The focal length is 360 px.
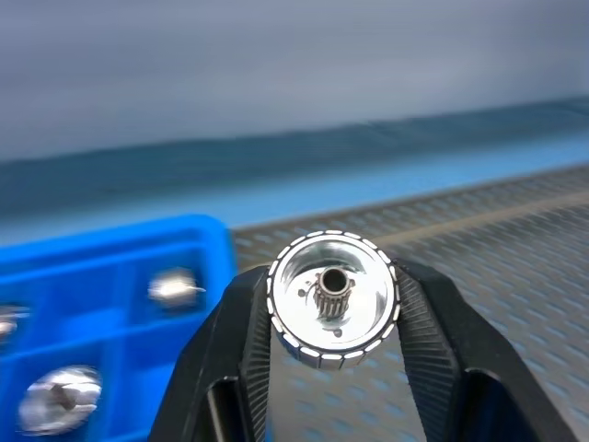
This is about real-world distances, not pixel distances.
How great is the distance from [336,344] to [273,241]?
0.636 ft

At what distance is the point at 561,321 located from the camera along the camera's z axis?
0.25m

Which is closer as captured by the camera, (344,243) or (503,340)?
(503,340)

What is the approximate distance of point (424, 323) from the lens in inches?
2.97

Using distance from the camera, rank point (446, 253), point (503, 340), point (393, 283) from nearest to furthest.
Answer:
point (503, 340) → point (393, 283) → point (446, 253)

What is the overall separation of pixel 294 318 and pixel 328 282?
0.01 m

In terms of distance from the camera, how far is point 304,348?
3.47 inches

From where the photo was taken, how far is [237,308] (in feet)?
0.26

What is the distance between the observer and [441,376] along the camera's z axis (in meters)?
0.07

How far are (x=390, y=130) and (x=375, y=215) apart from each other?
219mm

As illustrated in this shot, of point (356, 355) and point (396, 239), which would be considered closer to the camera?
point (356, 355)

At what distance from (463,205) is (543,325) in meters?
0.13

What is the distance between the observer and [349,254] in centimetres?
10.2

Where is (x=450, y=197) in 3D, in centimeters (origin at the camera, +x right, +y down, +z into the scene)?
(14.9, -2.7, 34.4)

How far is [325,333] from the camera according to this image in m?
0.09

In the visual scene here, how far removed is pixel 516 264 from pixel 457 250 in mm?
45

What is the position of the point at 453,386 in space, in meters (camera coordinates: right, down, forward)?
(0.028, 0.028, 0.064)

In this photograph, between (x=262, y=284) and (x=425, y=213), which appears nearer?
(x=262, y=284)

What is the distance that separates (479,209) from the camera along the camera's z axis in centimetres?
33.2

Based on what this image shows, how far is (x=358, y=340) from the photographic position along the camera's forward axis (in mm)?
89

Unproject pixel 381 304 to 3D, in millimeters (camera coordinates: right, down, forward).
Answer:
(22, 20, 93)

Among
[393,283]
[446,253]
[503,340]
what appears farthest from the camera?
[446,253]

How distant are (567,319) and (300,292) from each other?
0.799 feet
